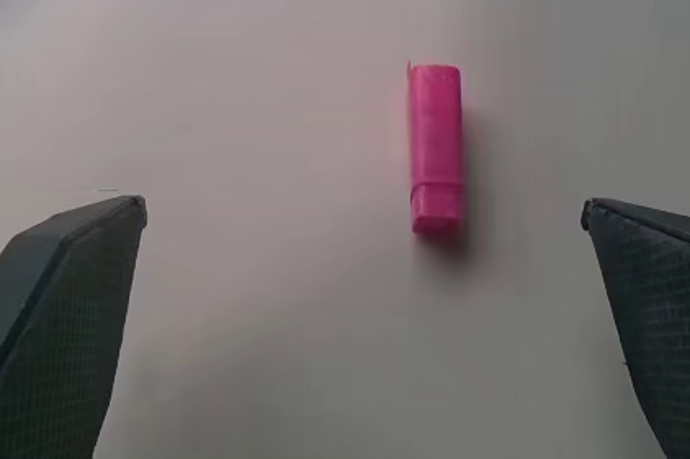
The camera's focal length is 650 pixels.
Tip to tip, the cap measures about 0.035 meters.
